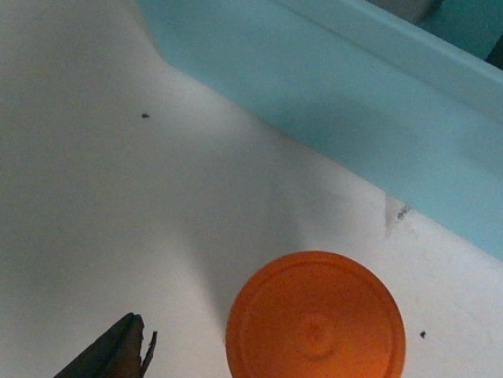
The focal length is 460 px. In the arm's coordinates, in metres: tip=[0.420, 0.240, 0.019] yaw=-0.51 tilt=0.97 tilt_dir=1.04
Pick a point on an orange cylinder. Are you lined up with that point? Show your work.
Orange cylinder: pixel (316, 341)
Going straight down, the gripper lands at: (302, 334)
Gap right in the image ≈ 0.003 m
Gap up in the image ≈ -0.002 m
Image right, in the arm's axes = (cos(yaw), sin(yaw)) = (cos(-0.51), sin(-0.51)) = (0.873, -0.488)
Image up, in the arm's axes = (-sin(yaw), cos(yaw)) = (0.488, 0.873)
Move = gap right · image right + gap up · image up = 0.003 · (0.873, -0.488) + (-0.002) · (0.488, 0.873) = (0.002, -0.003) m
New position = tip + move = (0.420, 0.240) + (0.002, -0.003) = (0.422, 0.237) m
Distance to move = √(0.002² + (-0.003)²) = 0.004 m
Lined up (within 0.02 m)? 0.004 < 0.02, so yes
